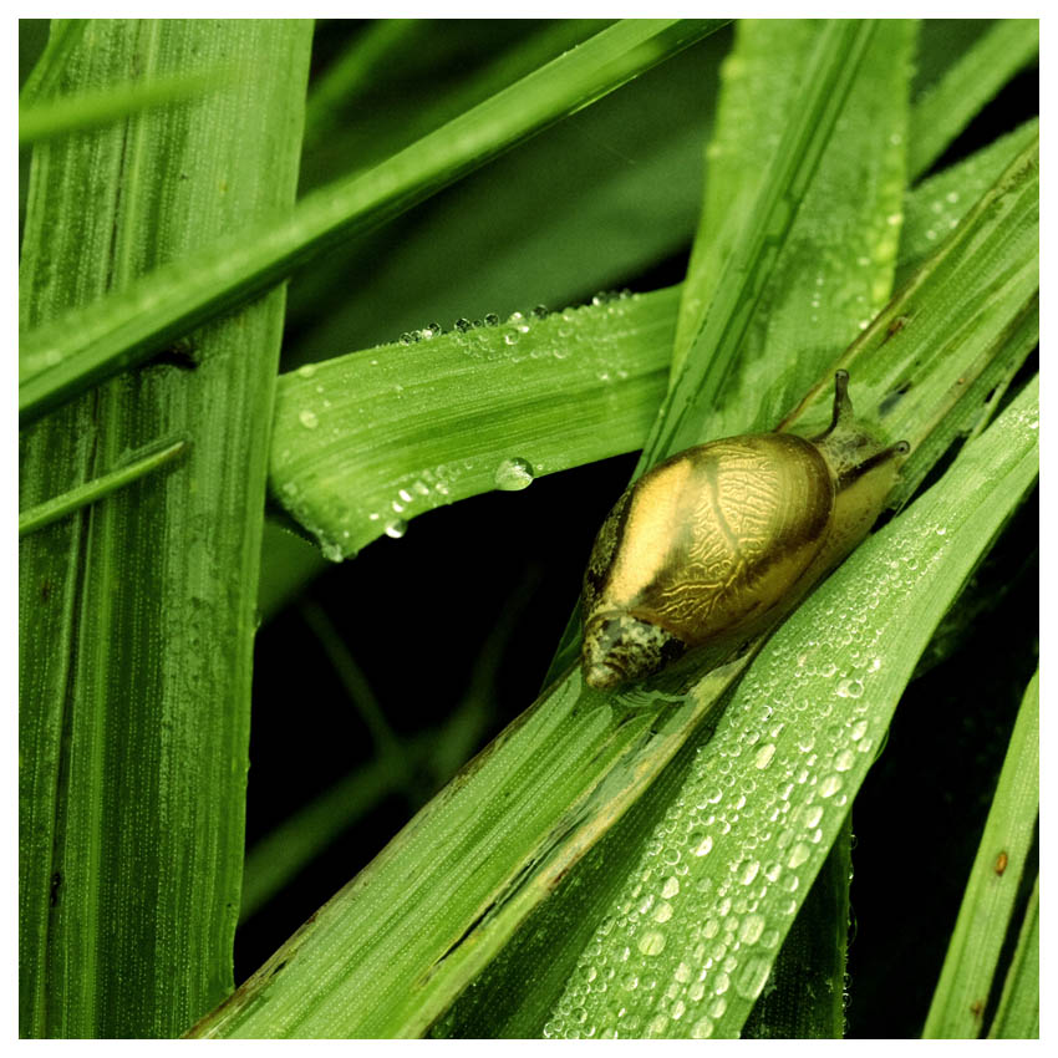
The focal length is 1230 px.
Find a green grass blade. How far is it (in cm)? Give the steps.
Location: (146, 550)
Edge pixels: (116, 1036), (183, 20)
Span in pixels = sqrt((183 - 116)^2 + (1036 - 20)^2) = 1018 px
Actual span ≈ 4.5 cm
Depth = focal length * actual span / span in pixels = 1230 * 4.5 / 1018 = 5.4 cm
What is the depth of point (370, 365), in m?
0.057
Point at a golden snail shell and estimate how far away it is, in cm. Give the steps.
Location: (726, 540)
Edge pixels: (581, 650), (905, 443)
Span in pixels = sqrt((905 - 581)^2 + (650 - 443)^2) = 384 px
Actual span ≈ 1.7 cm
Depth = focal length * actual span / span in pixels = 1230 * 1.7 / 384 = 5.4 cm
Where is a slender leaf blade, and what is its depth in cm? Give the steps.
Location: (990, 886)
Edge pixels: (952, 1038), (1037, 675)
Span in pixels = sqrt((1037 - 952)^2 + (1038 - 675)^2) = 373 px
Actual span ≈ 1.5 cm
Depth = focal length * actual span / span in pixels = 1230 * 1.5 / 373 = 4.9 cm
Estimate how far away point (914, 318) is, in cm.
5.8
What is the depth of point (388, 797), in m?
0.063
